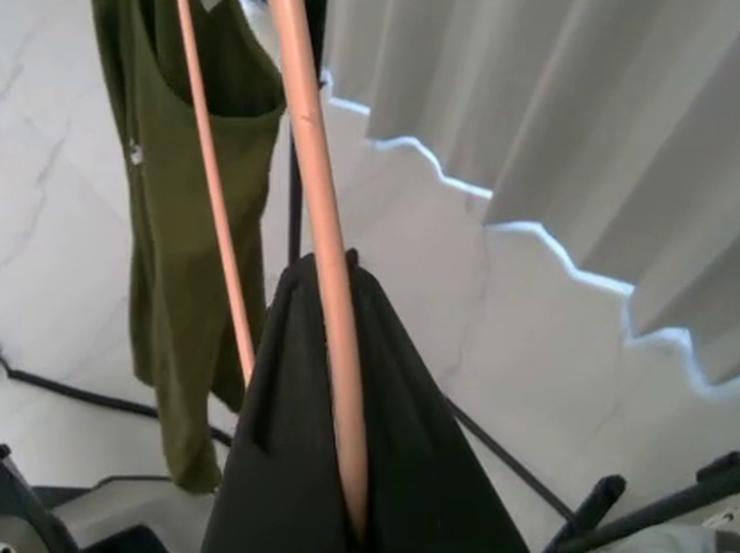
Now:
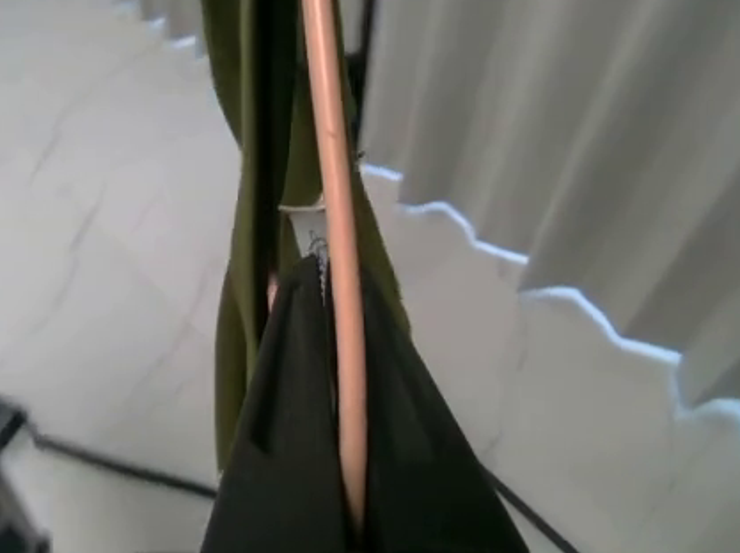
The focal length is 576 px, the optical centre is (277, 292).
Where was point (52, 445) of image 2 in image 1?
[24, 378]
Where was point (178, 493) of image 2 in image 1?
[143, 419]
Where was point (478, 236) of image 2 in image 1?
[445, 172]
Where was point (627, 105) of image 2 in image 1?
[592, 37]
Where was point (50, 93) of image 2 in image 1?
[10, 19]
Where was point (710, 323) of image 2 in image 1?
[662, 256]
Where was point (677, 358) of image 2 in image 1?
[629, 290]
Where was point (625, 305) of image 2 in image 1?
[582, 241]
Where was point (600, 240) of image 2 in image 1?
[562, 174]
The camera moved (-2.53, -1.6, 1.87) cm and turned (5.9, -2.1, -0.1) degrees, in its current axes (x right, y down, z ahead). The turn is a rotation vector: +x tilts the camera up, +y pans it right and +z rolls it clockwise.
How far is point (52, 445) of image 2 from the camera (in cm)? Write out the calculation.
Match in image 1: (24, 378)
Lens distortion: small
With the camera's turn undone = (24, 378) rotated by (-5.9, 2.1, 0.1) degrees = (44, 438)
Parallax in x = 44 - 52 = -8 px, too small to triangulate
Depth by eye: about 119.1 cm
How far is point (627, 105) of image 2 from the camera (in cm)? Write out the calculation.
Match in image 1: (592, 37)
Lens distortion: small
With the camera's turn undone = (592, 37) rotated by (-5.9, 2.1, 0.1) degrees = (607, 101)
Parallax in x = 607 - 627 = -20 px
Pixels from centre = 607 - 277 = 330 px
Depth = (focal length * move right - pixels from centre * move ahead) / parallax = (576 * (-2.53) - 330 * 1.87) / (-20) = (-1457.28 - 617.1) / (-20) = -2074.38 / (-20) = 103.7 cm
